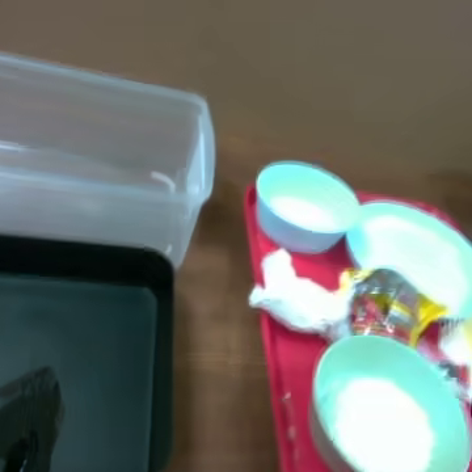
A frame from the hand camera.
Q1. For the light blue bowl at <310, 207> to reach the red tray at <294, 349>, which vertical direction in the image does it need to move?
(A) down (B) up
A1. A

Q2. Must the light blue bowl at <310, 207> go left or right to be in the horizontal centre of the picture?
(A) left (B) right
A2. A

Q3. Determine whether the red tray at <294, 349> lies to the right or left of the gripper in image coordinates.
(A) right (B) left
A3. A

